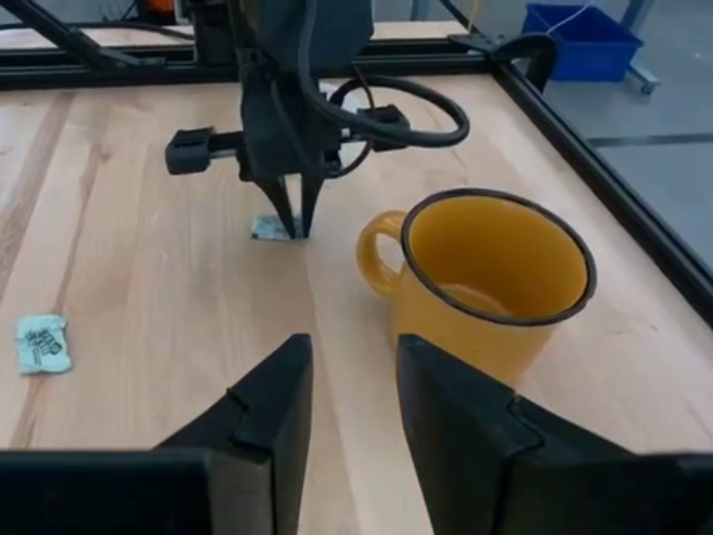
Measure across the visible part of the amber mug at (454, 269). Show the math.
True span: about 14.0 cm
Opposite edges: (361, 235), (575, 313)
Span in pixels = sqrt((575 - 361)^2 + (313 - 235)^2) = 228 px
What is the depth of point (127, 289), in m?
0.365
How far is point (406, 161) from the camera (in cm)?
49.4
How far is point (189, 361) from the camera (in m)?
0.325
